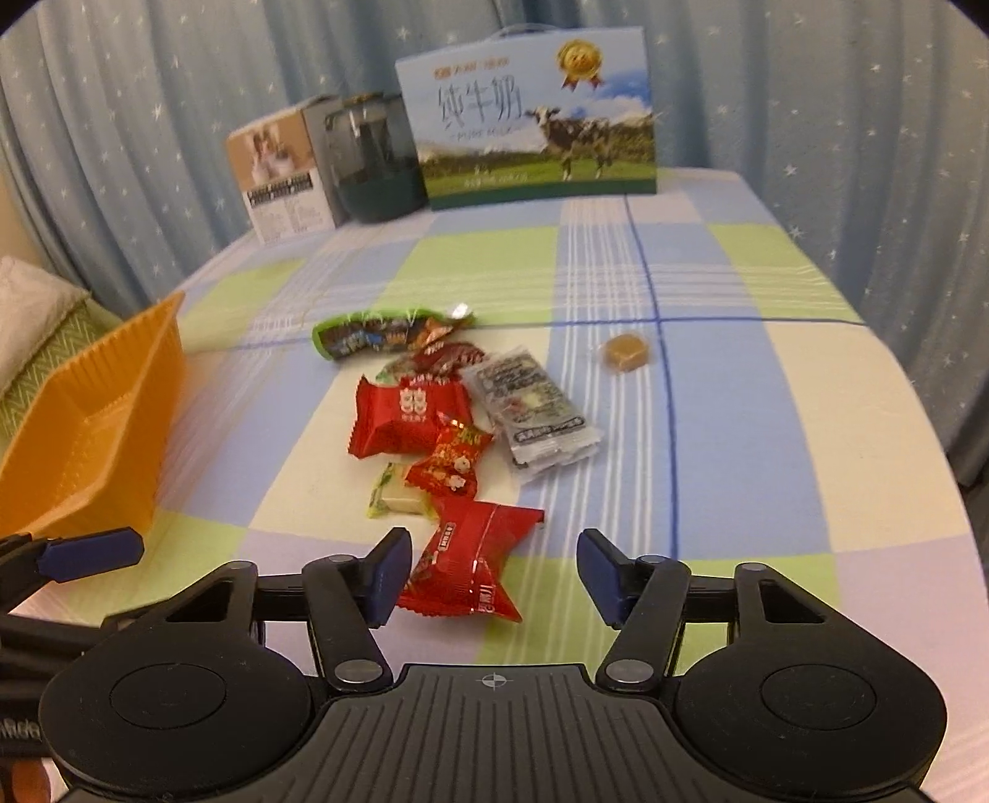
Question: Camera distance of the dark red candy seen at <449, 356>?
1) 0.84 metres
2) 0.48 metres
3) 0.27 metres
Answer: 3

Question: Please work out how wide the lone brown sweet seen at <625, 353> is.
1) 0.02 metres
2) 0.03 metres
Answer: 2

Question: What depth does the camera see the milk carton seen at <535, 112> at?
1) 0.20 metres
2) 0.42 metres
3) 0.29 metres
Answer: 2

